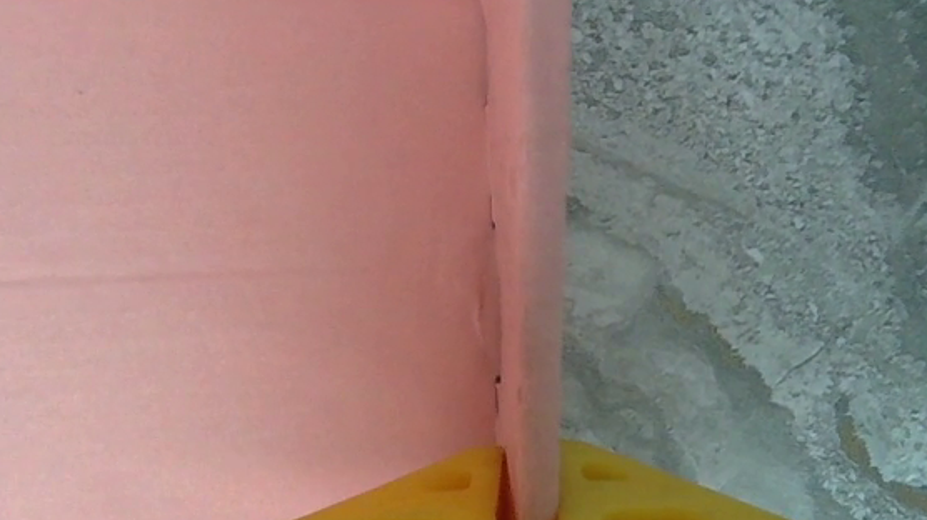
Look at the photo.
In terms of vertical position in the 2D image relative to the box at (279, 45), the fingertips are further down.
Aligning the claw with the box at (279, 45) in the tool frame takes 1.4 inches left and 2.2 inches up.
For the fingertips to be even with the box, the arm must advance 1.0 inches.
